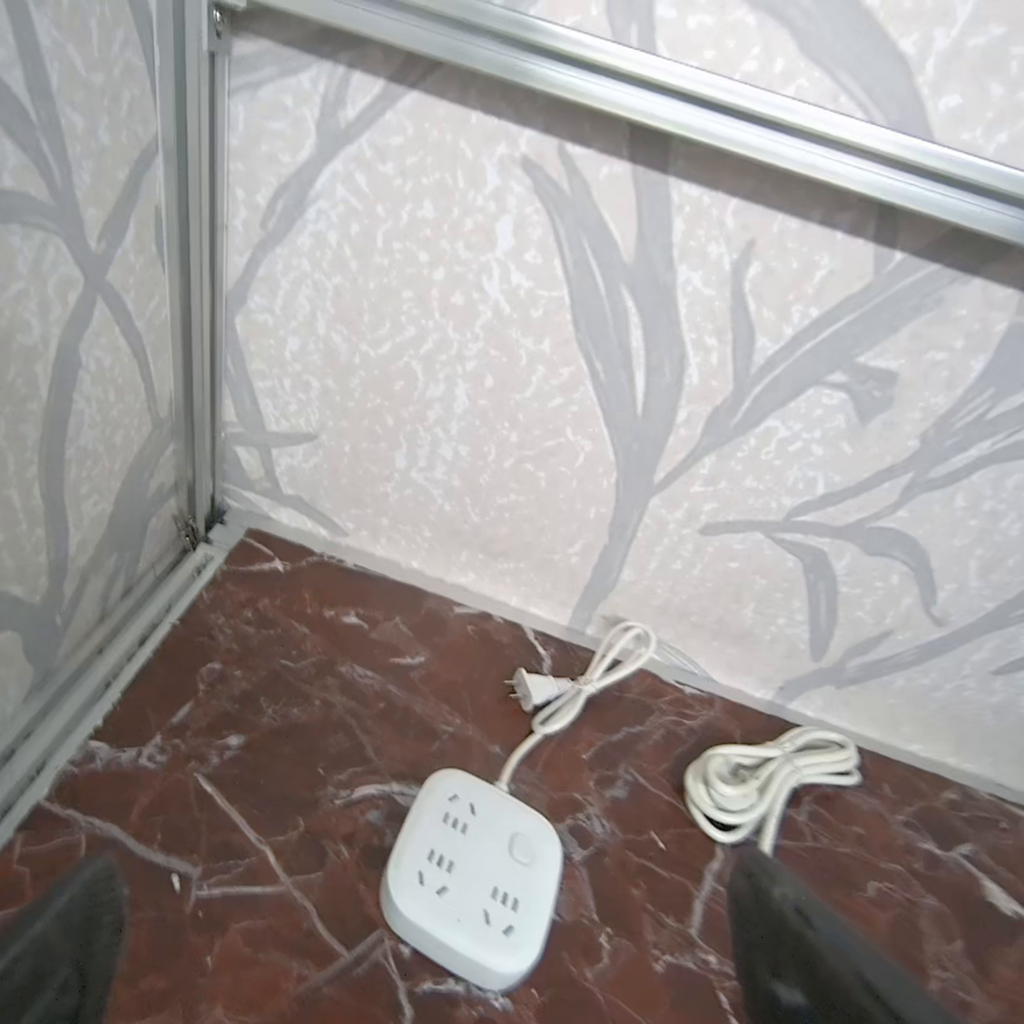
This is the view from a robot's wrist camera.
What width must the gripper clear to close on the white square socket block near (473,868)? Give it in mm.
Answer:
I'd estimate 99 mm.
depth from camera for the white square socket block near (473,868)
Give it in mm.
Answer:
Its depth is about 370 mm.
